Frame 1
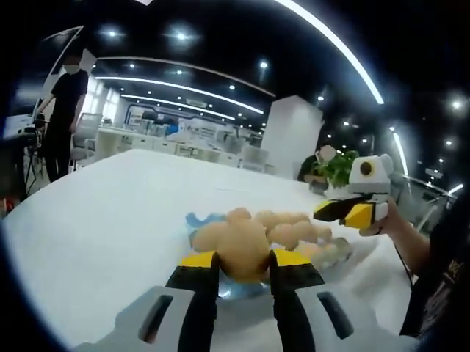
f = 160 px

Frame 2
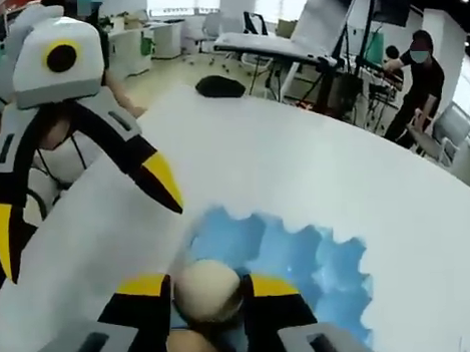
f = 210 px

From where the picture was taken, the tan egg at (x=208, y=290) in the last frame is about 96 mm away.
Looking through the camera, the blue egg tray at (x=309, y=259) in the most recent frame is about 151 mm away.
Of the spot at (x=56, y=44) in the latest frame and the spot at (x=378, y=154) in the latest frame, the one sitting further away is the spot at (x=378, y=154) in the latest frame.
